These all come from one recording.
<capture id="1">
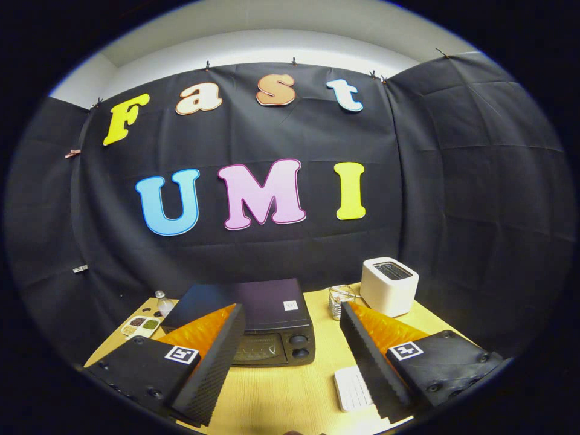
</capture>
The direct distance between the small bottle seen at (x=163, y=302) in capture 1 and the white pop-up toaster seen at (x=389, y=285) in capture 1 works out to 659 mm.
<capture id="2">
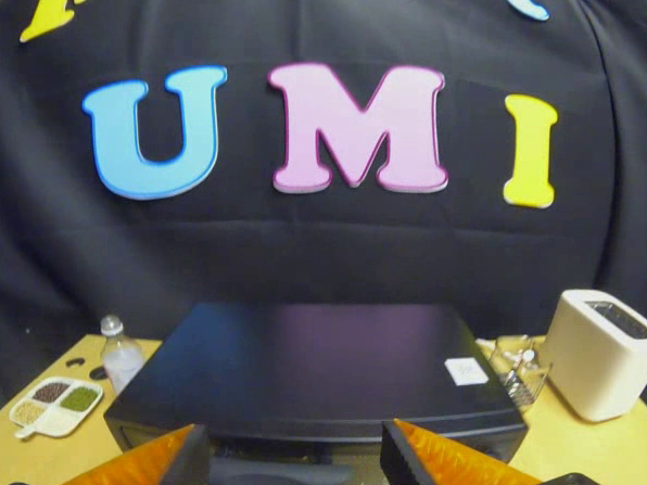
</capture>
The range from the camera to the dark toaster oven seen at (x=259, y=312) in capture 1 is 369 mm.
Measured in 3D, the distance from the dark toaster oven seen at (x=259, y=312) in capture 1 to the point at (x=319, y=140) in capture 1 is 866 mm.
